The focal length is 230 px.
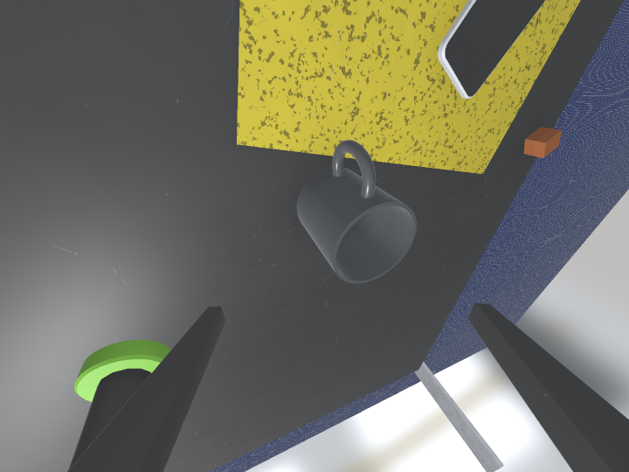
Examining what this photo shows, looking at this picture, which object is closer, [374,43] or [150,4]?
[150,4]

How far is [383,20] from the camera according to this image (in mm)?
188

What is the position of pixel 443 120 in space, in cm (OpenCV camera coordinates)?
(14.8, -13.3, 26.4)

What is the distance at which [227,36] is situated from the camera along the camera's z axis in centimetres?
16.0

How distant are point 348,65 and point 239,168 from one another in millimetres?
129

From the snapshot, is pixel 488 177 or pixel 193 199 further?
pixel 488 177

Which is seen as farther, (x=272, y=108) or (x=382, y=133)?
(x=382, y=133)

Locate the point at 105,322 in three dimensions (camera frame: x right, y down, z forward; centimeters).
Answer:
(-22.0, 9.0, 24.1)

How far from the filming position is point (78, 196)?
0.176m

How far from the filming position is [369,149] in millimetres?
248

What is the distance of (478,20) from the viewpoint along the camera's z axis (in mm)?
210

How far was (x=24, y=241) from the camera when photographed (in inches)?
7.02

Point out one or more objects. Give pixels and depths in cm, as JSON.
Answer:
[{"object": "block", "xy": [542, 142], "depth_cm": 32.3}, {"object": "mug", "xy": [342, 206], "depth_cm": 18.5}]

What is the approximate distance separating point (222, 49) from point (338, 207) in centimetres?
14.0

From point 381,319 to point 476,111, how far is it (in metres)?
0.382

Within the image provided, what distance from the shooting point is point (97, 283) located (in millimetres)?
217

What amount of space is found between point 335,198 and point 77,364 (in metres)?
0.338

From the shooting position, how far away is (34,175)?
0.526ft
